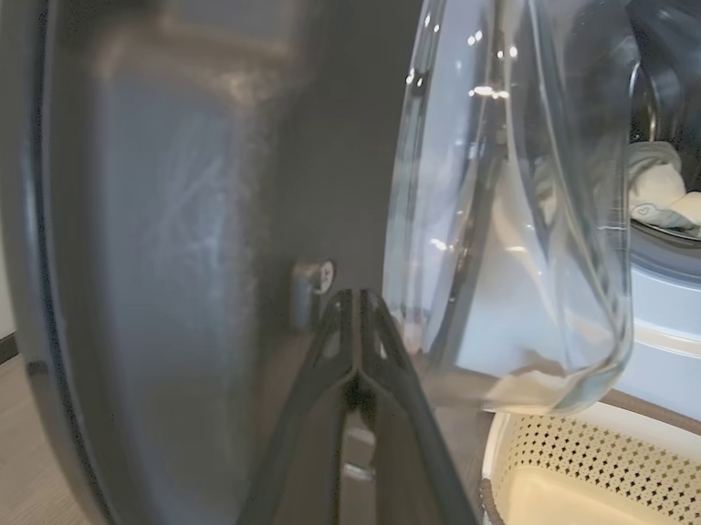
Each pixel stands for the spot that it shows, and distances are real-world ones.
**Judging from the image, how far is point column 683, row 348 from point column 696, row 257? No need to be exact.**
About 0.10 m

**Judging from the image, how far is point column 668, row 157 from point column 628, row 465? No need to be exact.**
About 0.38 m

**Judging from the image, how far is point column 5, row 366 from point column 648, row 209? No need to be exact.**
About 1.07 m

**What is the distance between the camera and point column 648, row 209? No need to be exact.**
About 0.49 m

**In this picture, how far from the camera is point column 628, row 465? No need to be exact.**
About 0.55 m

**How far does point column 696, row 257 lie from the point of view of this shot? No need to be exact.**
About 0.44 m

